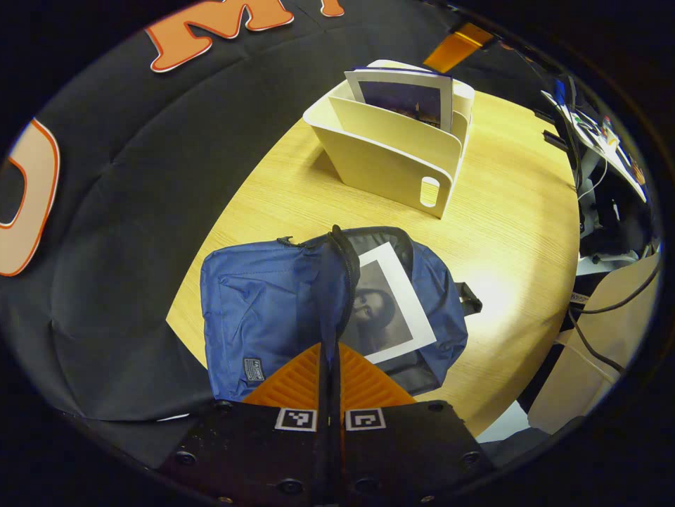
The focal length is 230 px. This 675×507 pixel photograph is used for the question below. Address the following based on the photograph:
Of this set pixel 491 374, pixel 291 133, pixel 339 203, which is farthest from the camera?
pixel 291 133

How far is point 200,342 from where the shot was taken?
40.0 cm

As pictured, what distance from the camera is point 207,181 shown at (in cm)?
40.0

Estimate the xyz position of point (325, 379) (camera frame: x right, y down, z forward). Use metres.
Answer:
(-0.005, 0.075, 0.100)

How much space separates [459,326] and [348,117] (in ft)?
1.399

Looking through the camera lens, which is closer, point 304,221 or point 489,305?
point 489,305

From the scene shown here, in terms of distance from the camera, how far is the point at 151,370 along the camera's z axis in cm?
32.6

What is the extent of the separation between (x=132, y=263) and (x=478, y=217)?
65.3 centimetres

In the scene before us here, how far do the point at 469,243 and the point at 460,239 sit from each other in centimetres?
1.8

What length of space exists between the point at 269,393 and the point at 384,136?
42.4 cm

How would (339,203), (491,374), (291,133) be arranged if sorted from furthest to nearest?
(291,133), (339,203), (491,374)

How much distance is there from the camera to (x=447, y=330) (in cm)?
27.5

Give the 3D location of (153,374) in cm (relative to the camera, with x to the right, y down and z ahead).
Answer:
(-43.8, 33.3, 32.6)

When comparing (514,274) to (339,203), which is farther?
(339,203)

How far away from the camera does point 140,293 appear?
331 mm

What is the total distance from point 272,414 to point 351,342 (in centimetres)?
22.7

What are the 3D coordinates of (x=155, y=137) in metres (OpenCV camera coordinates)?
(-0.294, -0.220, 0.227)

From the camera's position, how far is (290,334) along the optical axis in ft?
0.984

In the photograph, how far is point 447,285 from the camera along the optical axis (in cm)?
29.7

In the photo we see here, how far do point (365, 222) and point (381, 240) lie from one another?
7.2cm

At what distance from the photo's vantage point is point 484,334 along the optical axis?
280mm

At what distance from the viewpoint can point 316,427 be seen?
5.6 cm

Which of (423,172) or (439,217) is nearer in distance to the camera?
(423,172)
